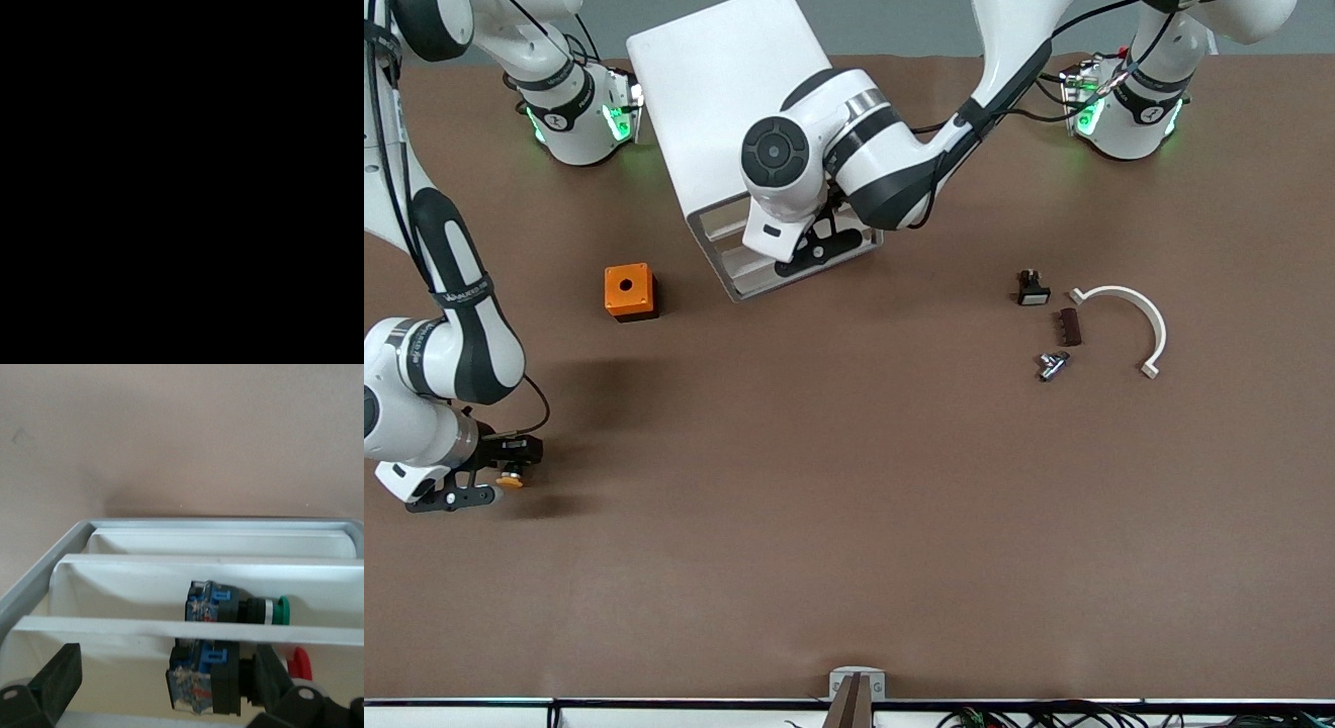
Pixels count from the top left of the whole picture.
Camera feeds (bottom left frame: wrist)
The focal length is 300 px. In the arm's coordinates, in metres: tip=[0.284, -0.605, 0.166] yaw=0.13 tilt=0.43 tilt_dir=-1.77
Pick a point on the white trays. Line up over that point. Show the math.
White trays: at (134, 583)
Where the gripper would land: (173, 646)
Gap right in the image ≈ -0.048 m
Gap up in the image ≈ -0.009 m, ignoring height (the point only appears above the landing spot because of the viewpoint)
Image right, in the arm's axes = (cos(yaw), sin(yaw)) = (cos(0.13), sin(0.13)) = (0.992, 0.130)
Image up, in the arm's axes = (-sin(yaw), cos(yaw)) = (-0.130, 0.992)
Move = gap right × image right + gap up × image up = -0.048 × (0.992, 0.130) + (-0.009) × (-0.130, 0.992) = (-0.046, -0.015) m
Target = tip + move = (0.284, -0.605) + (-0.046, -0.015) = (0.238, -0.620) m
Length of the move = √((-0.046)² + (-0.015)²) = 0.048 m
Already lined up (within 0.02 m)? 0.048 ≥ 0.02, so no
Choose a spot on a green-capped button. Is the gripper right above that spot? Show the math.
Green-capped button: at (247, 609)
Where the gripper would land: (173, 646)
Gap right in the image ≈ 0.046 m
Gap up in the image ≈ -0.013 m, ignoring height (the point only appears above the landing spot because of the viewpoint)
Image right, in the arm's axes = (cos(yaw), sin(yaw)) = (cos(0.13), sin(0.13)) = (0.992, 0.130)
Image up, in the arm's axes = (-sin(yaw), cos(yaw)) = (-0.130, 0.992)
Move = gap right × image right + gap up × image up = 0.046 × (0.992, 0.130) + (-0.013) × (-0.130, 0.992) = (0.047, -0.007) m
Target = tip + move = (0.284, -0.605) + (0.047, -0.007) = (0.331, -0.612) m
Length of the move = √(0.047² + (-0.007)²) = 0.048 m
Lined up (within 0.02 m)? 0.048 ≥ 0.02, so no
